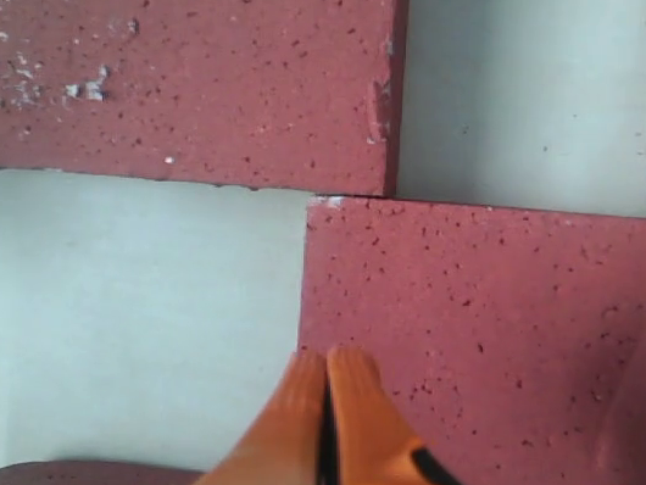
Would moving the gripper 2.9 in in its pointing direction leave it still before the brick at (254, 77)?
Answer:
Yes.
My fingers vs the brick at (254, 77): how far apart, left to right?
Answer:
2.3 cm to the left, roughly.
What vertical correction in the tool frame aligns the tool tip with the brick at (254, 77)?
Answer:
You'd move 5.2 cm up.
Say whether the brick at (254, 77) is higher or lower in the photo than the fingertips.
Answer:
In the photo, the brick at (254, 77) appears higher than the fingertips.
